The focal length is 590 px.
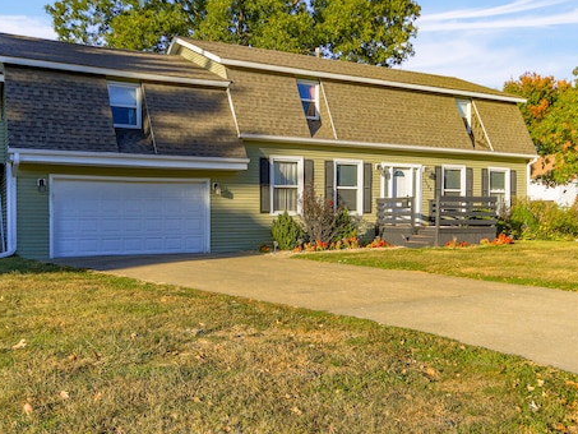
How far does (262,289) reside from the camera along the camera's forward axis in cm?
841

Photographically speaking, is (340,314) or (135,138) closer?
(340,314)

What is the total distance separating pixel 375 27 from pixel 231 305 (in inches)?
991

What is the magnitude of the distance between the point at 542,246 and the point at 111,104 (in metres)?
11.9

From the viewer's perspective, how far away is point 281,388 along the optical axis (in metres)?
3.83

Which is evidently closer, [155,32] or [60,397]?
[60,397]

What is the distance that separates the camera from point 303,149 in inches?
662

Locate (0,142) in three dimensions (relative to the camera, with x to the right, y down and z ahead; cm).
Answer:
(-686, -178, 1390)

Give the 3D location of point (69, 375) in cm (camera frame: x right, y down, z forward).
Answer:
(-148, 107, 394)

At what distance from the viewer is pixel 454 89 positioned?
65.7ft

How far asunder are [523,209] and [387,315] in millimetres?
14598

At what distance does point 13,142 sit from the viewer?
12418 mm

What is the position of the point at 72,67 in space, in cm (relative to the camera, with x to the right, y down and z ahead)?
(-509, -352, 1376)

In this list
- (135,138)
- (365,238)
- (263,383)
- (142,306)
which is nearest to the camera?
(263,383)

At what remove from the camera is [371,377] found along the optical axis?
412 cm

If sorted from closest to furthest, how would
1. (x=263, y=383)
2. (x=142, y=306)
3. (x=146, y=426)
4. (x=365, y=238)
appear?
1. (x=146, y=426)
2. (x=263, y=383)
3. (x=142, y=306)
4. (x=365, y=238)

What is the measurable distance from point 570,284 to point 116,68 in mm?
11214

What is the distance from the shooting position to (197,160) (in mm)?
14369

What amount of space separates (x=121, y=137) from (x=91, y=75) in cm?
162

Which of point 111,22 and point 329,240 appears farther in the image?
point 111,22

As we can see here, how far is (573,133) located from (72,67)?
22519 millimetres

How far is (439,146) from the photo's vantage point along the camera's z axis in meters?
19.0

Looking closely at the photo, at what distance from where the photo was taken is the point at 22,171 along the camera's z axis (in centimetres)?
1311
